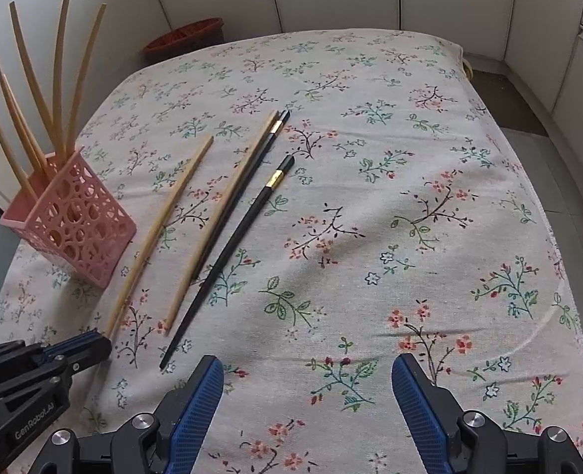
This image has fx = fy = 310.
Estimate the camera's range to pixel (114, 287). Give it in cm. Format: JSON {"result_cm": 22.8}
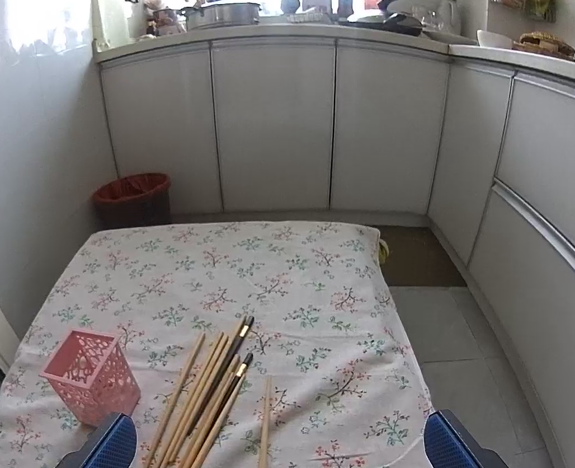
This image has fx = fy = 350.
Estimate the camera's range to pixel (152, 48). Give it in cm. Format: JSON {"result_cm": 97.9}
